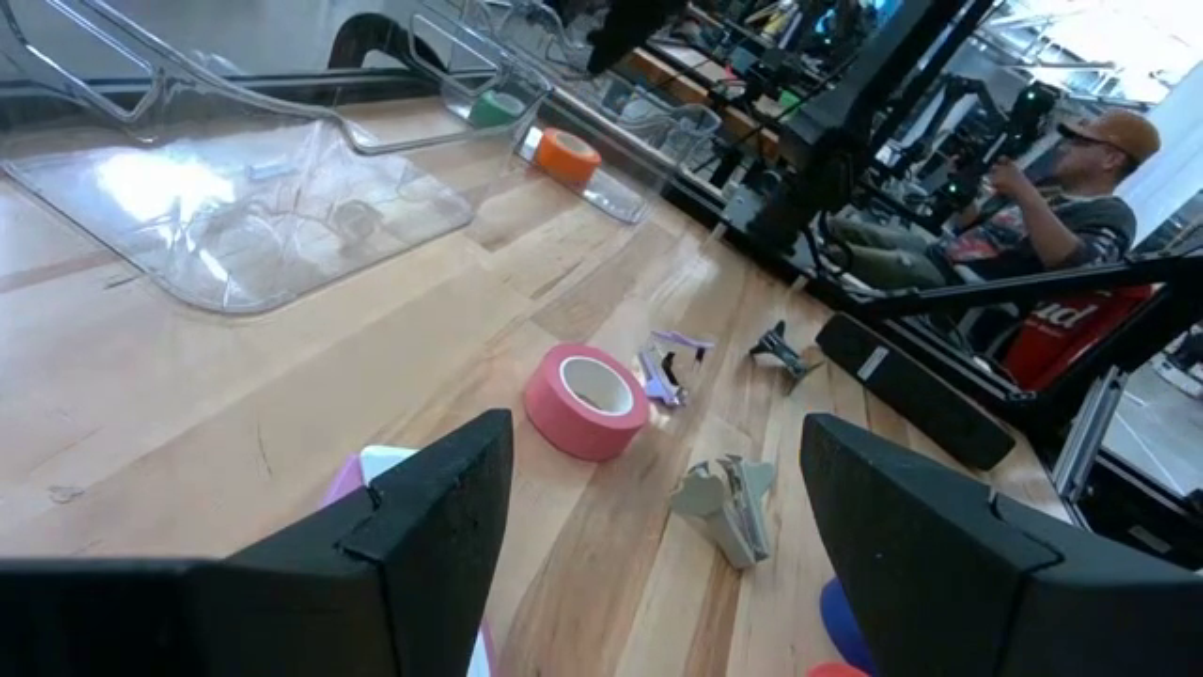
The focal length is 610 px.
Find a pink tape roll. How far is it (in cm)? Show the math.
Pixel: (587, 401)
Opposite edges: (539, 365), (631, 440)
Size in the image = √((631 - 539)² + (440 - 365)²) = 119 px
Physical size ≈ 6.1 cm
Distance = focal length · physical size / size in the image = 610 · 6.1 / 119 = 31.3 cm
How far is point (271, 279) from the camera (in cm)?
30.3
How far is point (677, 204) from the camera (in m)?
0.72
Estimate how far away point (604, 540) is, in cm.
27.6
